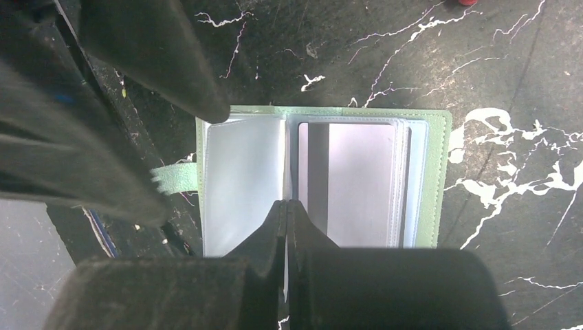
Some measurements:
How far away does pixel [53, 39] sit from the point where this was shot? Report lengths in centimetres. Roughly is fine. I'd estimate 24 cm.
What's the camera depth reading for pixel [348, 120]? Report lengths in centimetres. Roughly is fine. 18 cm.
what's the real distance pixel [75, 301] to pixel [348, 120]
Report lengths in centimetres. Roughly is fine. Roughly 16 cm.
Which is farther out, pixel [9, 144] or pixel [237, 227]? Probably pixel [237, 227].
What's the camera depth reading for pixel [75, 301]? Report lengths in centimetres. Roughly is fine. Maybe 3 cm.
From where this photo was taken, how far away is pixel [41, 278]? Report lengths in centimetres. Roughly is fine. 31 cm from the camera.
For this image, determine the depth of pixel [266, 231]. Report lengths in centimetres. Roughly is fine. It's about 10 cm away.
